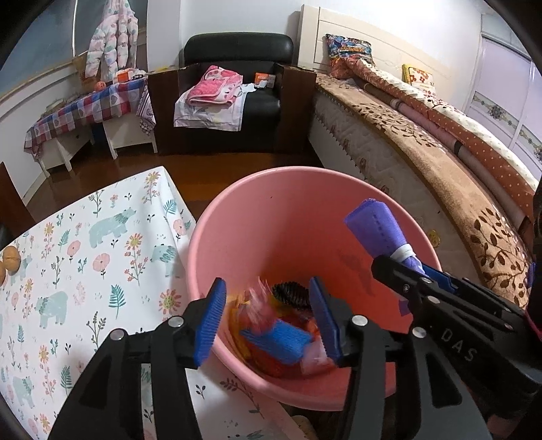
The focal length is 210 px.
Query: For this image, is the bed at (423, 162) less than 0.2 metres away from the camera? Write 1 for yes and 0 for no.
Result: 0
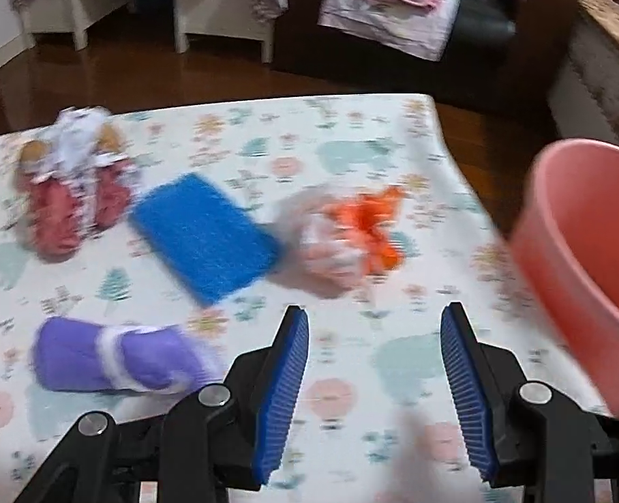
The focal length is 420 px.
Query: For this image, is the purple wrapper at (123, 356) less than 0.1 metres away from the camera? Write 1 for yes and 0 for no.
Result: 0
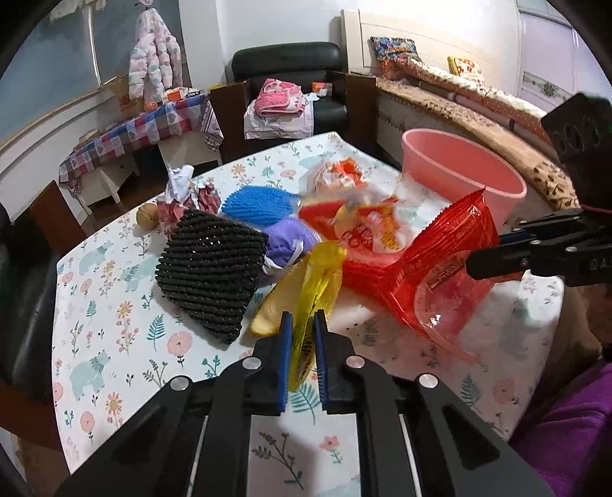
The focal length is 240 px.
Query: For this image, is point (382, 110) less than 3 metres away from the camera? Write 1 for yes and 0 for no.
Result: 1
